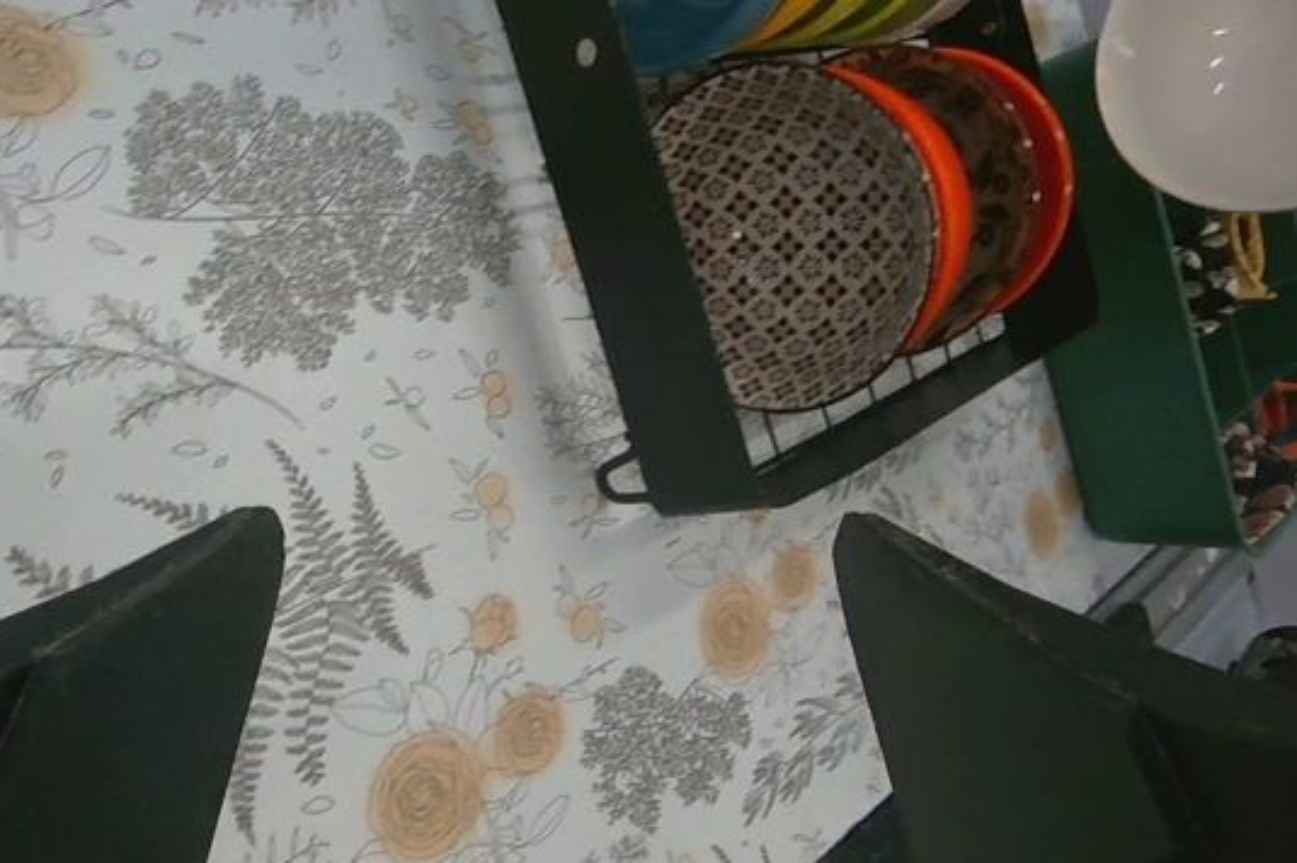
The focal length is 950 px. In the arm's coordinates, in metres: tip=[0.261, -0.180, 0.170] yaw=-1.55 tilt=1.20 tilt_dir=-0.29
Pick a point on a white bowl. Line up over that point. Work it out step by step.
White bowl: at (1227, 56)
Spot straight below the gripper: (227, 568)
Error right in the picture ≈ 0.305 m
Error up in the picture ≈ 0.198 m
Picture right, in the arm's axes = (cos(yaw), sin(yaw)) = (cos(-1.55), sin(-1.55)) = (0.021, -1.000)
Picture up, in the arm's axes = (-sin(yaw), cos(yaw)) = (1.000, 0.021)
Move = error right × picture right + error up × picture up = 0.305 × (0.021, -1.000) + 0.198 × (1.000, 0.021) = (0.204, -0.301) m
New position = tip + move = (0.261, -0.180) + (0.204, -0.301) = (0.465, -0.481) m
Length of the move = √(0.204² + (-0.301)²) = 0.364 m
Lined up already (within 0.02 m)? 0.364 ≥ 0.02, so no
